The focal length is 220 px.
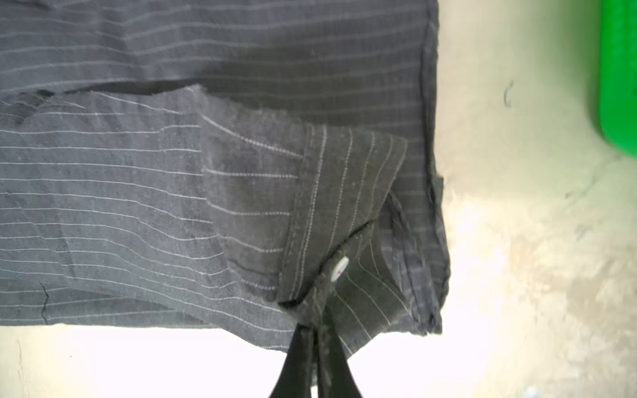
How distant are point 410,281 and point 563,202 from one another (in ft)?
0.39

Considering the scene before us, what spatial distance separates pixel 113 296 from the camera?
0.20 meters

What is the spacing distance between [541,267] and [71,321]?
0.39 metres

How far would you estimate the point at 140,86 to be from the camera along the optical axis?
6.55 inches

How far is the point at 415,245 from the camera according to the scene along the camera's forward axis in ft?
0.53

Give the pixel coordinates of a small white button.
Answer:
(339, 269)

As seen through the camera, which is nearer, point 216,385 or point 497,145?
point 497,145

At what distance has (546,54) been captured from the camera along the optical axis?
0.15 meters

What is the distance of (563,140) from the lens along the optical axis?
0.15 meters

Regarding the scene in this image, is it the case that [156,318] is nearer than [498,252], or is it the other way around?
[498,252]

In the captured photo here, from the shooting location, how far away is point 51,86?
170mm

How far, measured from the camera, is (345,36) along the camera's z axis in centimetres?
15.9

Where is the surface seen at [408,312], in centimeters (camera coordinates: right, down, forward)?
(6.8, 8.0, 16.4)

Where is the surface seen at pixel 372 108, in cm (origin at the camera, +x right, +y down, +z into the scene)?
(4.1, -5.9, 16.1)

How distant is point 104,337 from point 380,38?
34.1cm

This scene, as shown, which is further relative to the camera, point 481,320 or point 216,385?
point 216,385

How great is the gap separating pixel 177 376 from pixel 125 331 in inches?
2.50

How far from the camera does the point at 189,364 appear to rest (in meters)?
0.20
